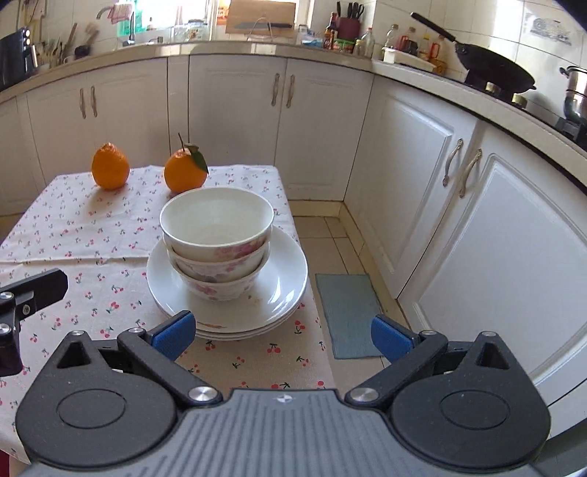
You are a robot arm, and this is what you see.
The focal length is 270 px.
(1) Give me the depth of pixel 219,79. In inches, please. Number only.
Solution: 35.1
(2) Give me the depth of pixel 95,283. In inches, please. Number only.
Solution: 11.9
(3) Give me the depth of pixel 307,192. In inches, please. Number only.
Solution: 52.3
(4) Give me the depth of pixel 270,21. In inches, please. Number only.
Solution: 40.9
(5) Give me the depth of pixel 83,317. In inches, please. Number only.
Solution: 10.2
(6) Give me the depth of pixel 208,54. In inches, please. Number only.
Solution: 31.9
